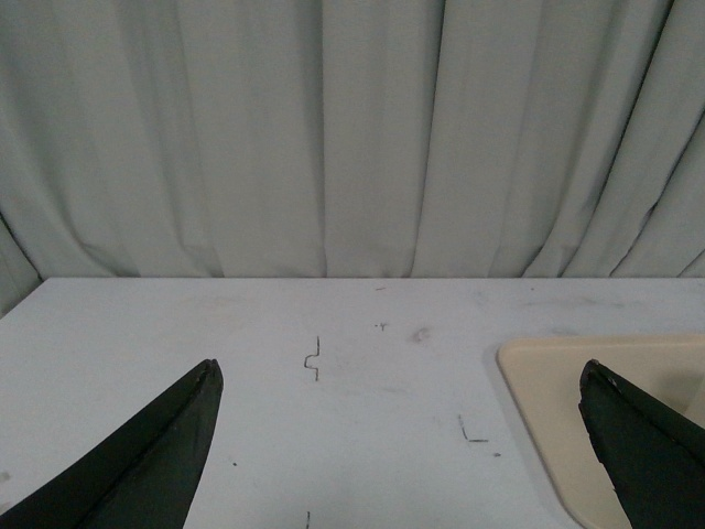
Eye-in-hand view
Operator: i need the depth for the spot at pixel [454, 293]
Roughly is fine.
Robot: 60 cm
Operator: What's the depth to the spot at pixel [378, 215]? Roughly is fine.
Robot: 56 cm
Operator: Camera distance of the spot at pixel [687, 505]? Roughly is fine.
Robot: 7 cm
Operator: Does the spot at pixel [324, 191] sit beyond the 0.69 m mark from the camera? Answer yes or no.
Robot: No
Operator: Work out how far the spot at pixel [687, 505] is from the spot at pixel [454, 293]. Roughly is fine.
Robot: 53 cm
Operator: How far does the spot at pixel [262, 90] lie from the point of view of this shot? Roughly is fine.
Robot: 47 cm
